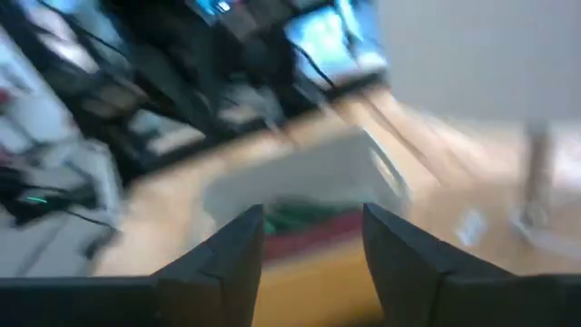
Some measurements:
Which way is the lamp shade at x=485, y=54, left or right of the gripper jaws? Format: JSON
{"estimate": "right"}
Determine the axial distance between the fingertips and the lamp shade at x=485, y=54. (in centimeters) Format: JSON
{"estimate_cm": 0.7}
